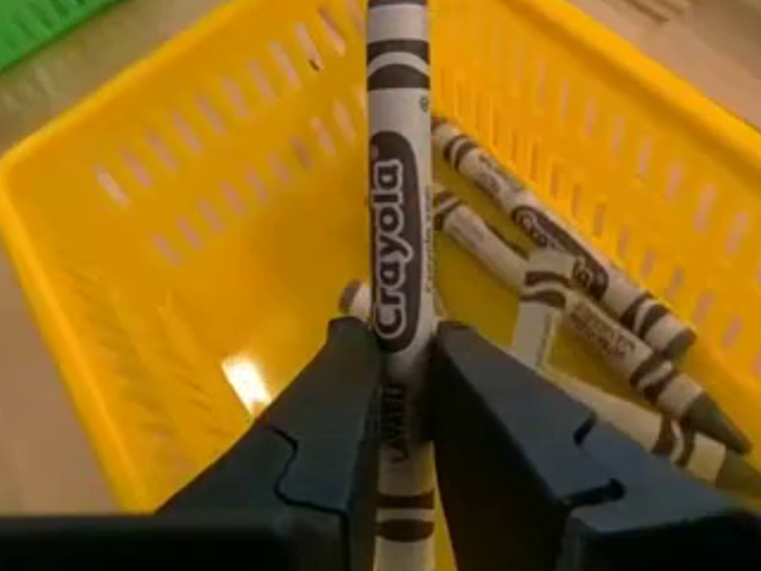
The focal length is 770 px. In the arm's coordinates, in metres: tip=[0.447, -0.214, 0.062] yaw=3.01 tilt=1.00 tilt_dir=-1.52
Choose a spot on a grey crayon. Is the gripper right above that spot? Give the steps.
Grey crayon: pixel (395, 151)
Going straight down, the gripper lands at: (415, 353)
Offset right in the picture ≈ 0.004 m
Offset up in the picture ≈ 0.018 m
Picture right, in the arm's axes = (cos(yaw), sin(yaw)) = (cos(3.01), sin(3.01)) = (-0.991, 0.131)
Picture up, in the arm's axes = (-sin(yaw), cos(yaw)) = (-0.131, -0.991)
Move = offset right · picture right + offset up · picture up = 0.004 · (-0.991, 0.131) + 0.018 · (-0.131, -0.991) = (-0.006, -0.017) m
New position = tip + move = (0.447, -0.214) + (-0.006, -0.017) = (0.441, -0.231) m
Length of the move = √((-0.006)² + (-0.017)²) = 0.018 m
Lined up (within 0.02 m)? 0.018 < 0.02, so yes
